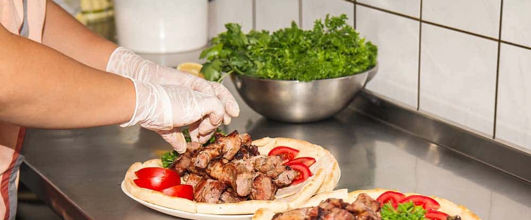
1. Which is closer to the camera if you compare the kebab meat on flatbread near (236,175) and the bowl of parsley near (294,67)?
The kebab meat on flatbread.
2. how long the bowl of parsley near (294,67) is (m)? A rough figure will do.
0.3 meters.
3. Which one is farther, camera-wise: the stainless steel mixing bowl near (299,96) or the pita bread near (247,207)?
The stainless steel mixing bowl.
4. Tell me the distance between the camera and the pile of grilled meat near (231,170). [m] A rough figure will do.
1.3 meters.
